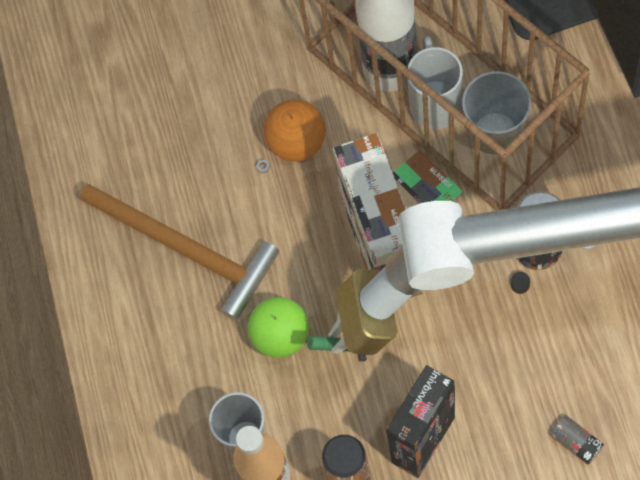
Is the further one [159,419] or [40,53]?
[40,53]

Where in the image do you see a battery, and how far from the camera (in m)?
(577, 439), 2.173 m

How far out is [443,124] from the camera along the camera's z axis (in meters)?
2.361

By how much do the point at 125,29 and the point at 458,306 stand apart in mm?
628

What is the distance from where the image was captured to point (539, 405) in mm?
2225

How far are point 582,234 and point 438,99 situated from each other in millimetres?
344

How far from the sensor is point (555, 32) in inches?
94.69

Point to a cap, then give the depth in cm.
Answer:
(520, 282), 226.8 cm

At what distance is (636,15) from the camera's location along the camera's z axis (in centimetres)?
208.2

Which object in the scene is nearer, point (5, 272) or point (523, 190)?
point (523, 190)

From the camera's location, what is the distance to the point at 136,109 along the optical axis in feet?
7.932

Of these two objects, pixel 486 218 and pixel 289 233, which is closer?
pixel 486 218

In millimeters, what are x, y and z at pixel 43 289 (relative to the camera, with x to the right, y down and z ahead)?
(-511, 92, 3202)

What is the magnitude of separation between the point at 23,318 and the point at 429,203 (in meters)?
1.428

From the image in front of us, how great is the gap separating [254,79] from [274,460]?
1.978 ft

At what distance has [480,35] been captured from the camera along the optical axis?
234.5 cm

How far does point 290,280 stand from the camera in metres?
2.311

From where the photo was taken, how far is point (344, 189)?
2208 millimetres

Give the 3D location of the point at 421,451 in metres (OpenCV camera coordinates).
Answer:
(0.124, 0.258, 2.111)
